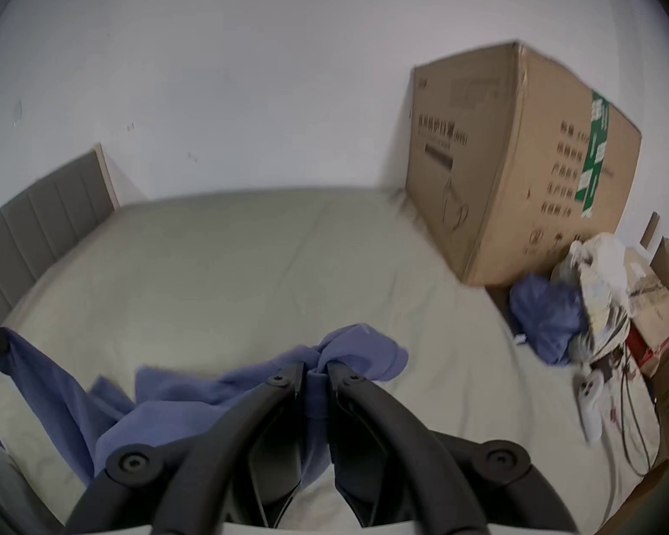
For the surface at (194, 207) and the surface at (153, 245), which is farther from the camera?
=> The surface at (194, 207).
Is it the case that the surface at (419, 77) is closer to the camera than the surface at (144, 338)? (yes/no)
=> No.
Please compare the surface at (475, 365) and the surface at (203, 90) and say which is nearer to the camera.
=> The surface at (475, 365).
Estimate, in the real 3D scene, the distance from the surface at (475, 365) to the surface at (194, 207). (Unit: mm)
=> 1018 millimeters.
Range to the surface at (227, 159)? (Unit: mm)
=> 901 millimeters.
